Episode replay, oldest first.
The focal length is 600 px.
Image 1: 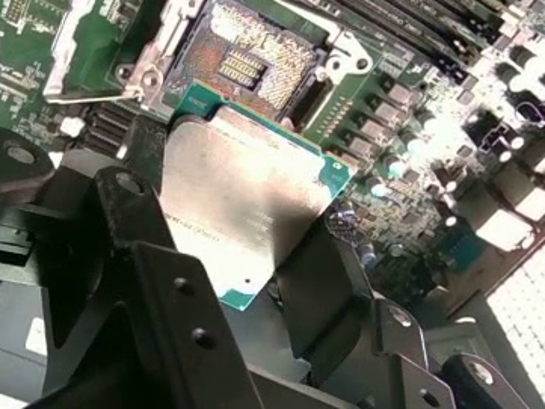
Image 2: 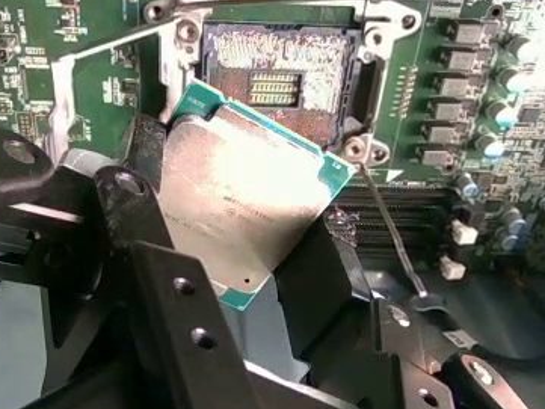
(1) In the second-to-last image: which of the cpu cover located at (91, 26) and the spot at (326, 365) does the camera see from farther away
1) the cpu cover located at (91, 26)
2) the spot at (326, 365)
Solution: 1
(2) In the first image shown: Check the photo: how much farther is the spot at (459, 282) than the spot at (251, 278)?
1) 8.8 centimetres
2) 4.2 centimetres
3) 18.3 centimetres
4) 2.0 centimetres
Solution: 3
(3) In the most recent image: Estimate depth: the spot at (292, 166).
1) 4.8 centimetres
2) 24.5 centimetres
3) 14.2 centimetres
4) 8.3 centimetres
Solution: 3
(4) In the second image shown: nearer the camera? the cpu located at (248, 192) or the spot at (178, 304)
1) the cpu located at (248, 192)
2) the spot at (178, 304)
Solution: 2
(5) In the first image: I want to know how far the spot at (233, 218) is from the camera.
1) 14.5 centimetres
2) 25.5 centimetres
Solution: 1
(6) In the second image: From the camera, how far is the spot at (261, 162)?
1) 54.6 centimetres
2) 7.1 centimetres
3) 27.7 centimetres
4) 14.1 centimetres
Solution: 4
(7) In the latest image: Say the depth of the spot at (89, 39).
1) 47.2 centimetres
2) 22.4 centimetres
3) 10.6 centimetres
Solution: 2
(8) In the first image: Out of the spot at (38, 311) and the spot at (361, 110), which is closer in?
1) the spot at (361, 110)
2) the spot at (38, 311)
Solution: 2
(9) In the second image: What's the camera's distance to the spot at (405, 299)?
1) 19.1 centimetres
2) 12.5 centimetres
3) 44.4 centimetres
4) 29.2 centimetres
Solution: 4
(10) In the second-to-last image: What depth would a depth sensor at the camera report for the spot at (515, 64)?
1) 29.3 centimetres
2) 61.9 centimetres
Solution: 1
